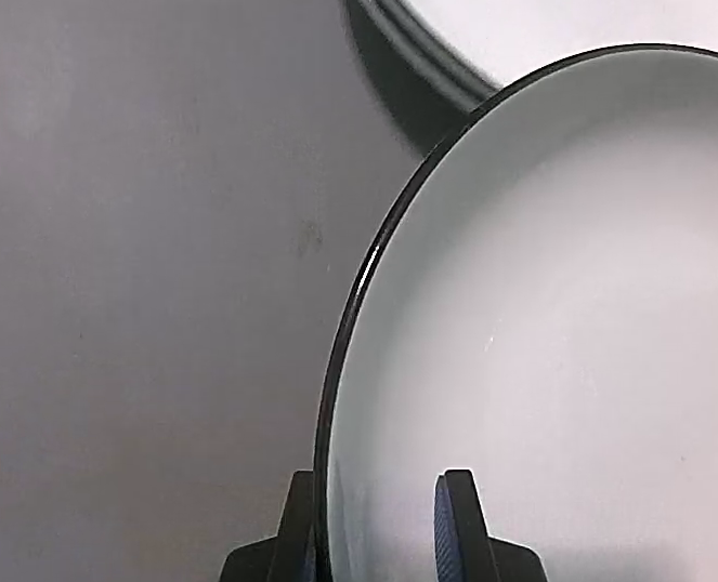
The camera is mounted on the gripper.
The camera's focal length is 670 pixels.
distance from camera to the spot at pixel [686, 340]? Use inches. Use a full sentence.
From the lens, the spot at pixel [686, 340] is about 5.2 inches away.
distance from camera to the spot at pixel [513, 503]? Use inches. Use a full sentence.
From the lens, the spot at pixel [513, 503] is about 4.7 inches away.
distance from camera to the spot at pixel [155, 524]? Use inches. Use a full sentence.
From the lens, the spot at pixel [155, 524] is about 5.9 inches away.
distance from camera to the spot at pixel [538, 500]? Use inches. Use a full sentence.
From the lens, the spot at pixel [538, 500] is about 4.8 inches away.
